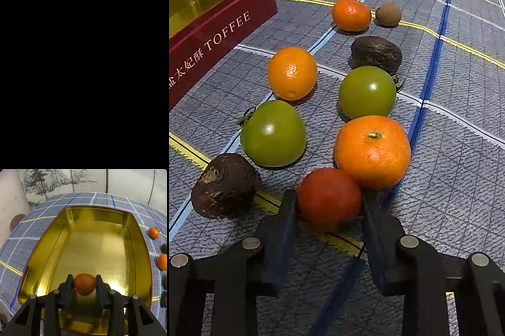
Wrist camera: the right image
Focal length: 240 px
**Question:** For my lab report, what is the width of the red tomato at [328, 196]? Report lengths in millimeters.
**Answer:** 29 mm

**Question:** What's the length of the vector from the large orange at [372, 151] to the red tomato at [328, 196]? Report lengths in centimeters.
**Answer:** 3.0 cm

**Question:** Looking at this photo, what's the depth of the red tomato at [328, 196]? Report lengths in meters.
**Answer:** 0.102 m

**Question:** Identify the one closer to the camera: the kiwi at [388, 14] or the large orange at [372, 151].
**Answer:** the large orange

